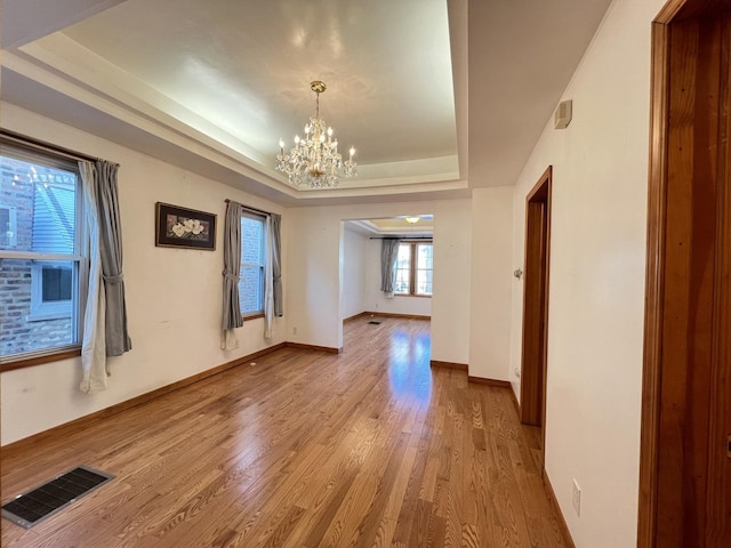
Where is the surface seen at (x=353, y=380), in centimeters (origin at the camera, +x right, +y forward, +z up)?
(-14, 381, -126)

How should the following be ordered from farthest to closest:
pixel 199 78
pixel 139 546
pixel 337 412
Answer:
1. pixel 337 412
2. pixel 199 78
3. pixel 139 546

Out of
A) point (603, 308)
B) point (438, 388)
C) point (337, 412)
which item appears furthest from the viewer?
point (438, 388)

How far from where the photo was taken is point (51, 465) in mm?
2129

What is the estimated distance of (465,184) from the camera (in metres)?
3.71

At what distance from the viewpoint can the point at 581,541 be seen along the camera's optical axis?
1.47m

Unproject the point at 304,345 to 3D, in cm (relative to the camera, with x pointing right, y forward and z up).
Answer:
(-97, 514, -114)

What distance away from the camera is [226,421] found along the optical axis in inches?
108

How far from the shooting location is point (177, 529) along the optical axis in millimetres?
1677

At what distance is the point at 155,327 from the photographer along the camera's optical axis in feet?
10.3

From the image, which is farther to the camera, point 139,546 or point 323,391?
point 323,391

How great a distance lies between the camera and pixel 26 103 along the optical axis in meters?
2.15

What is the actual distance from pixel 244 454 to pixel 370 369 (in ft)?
7.13

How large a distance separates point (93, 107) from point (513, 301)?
4.02m

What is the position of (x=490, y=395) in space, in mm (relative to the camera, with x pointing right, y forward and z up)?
(1340, 3465, -1303)

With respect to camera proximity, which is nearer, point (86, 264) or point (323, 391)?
point (86, 264)

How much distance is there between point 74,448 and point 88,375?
1.68ft

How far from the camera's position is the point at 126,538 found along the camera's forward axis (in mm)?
1620

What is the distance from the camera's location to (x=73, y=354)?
8.30 ft

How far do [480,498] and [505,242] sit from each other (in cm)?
261

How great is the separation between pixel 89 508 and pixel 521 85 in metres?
3.33

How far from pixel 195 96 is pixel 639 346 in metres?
3.42

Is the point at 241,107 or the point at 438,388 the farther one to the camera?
the point at 438,388
